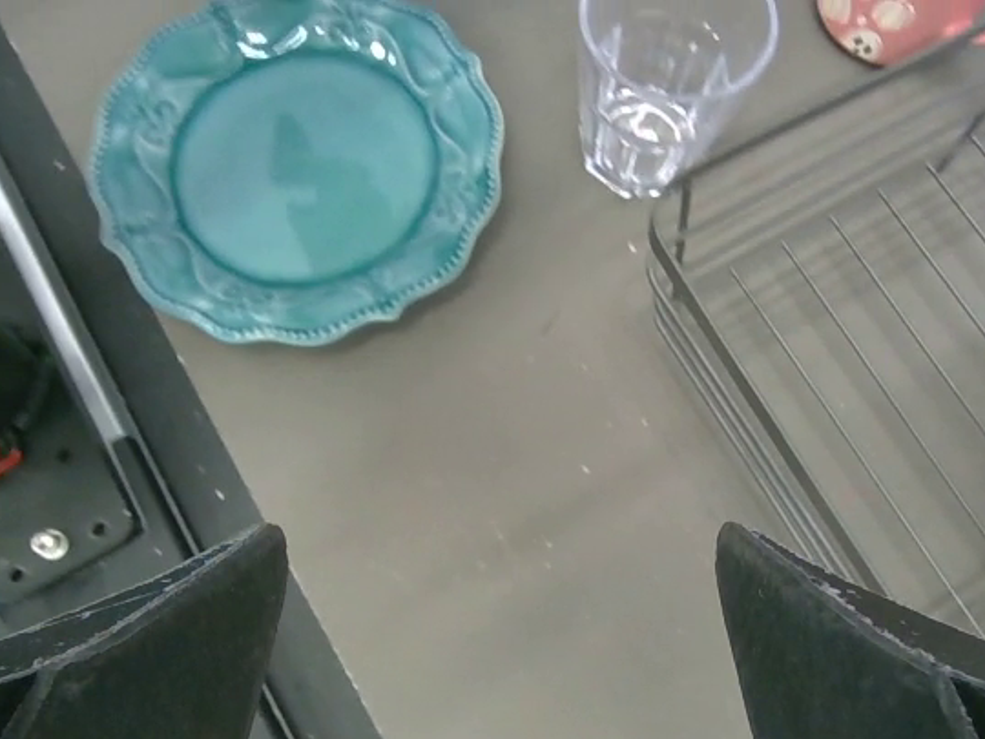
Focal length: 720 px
The pink mug on the left side of the tool?
No.
lateral delta fingertips to the rack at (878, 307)
Looks like 0.190 m to the right.
fingertips to the rack, forward component along the gripper's axis only?
Something like 0.209 m.
Is the teal scalloped plate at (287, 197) right of the gripper or left of it?
That's left.
